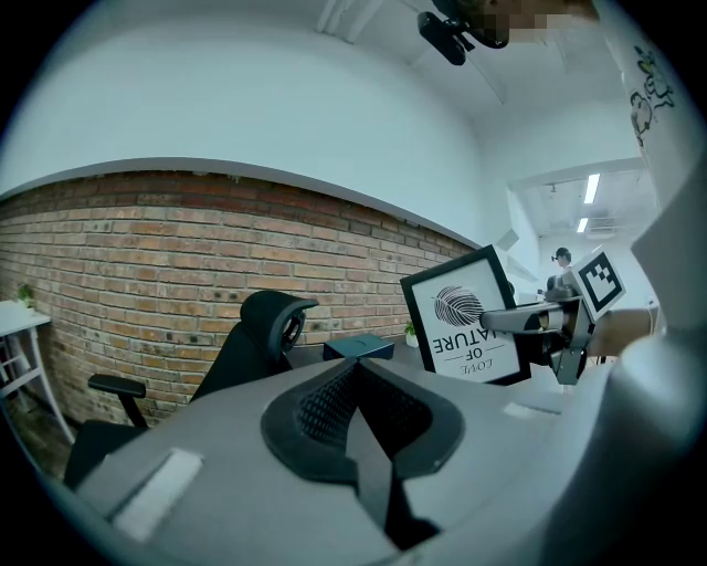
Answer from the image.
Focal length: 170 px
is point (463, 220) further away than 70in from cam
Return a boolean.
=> false
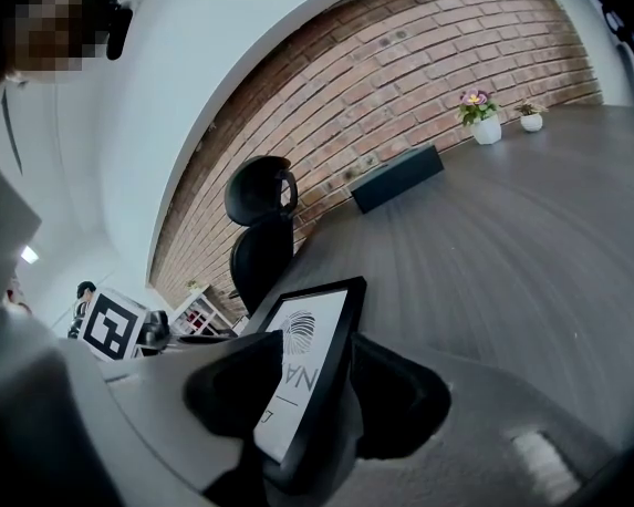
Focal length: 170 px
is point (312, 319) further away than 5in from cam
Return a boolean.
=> true
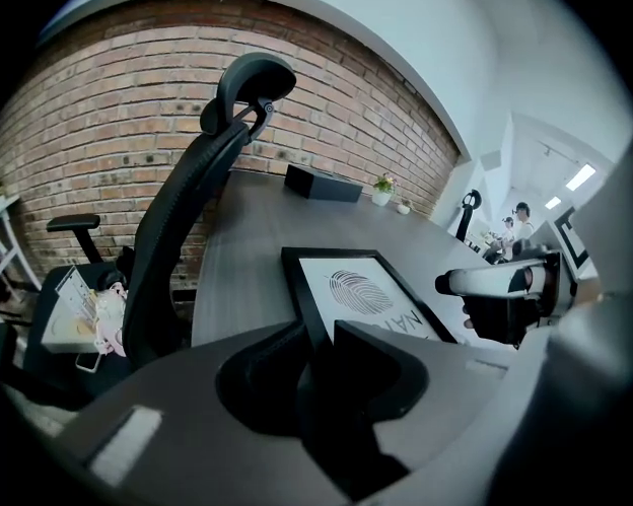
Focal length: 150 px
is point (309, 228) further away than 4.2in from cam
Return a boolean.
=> true
